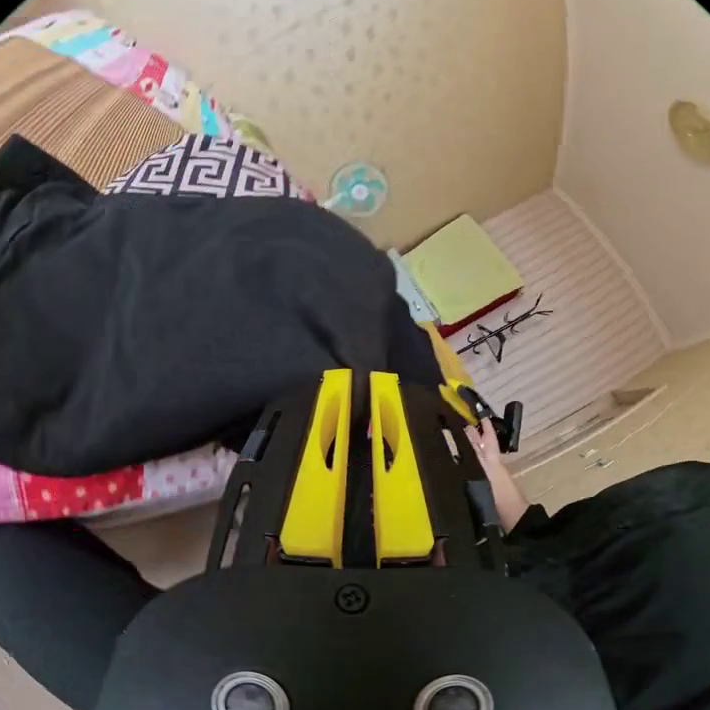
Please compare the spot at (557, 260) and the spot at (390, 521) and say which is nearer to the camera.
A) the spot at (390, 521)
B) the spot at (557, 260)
A) the spot at (390, 521)
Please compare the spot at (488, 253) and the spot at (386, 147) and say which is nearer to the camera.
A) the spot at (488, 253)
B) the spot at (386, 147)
B) the spot at (386, 147)
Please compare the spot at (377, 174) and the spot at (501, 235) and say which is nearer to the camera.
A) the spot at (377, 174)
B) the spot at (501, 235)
A) the spot at (377, 174)
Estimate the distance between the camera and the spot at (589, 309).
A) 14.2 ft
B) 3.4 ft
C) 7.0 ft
C) 7.0 ft
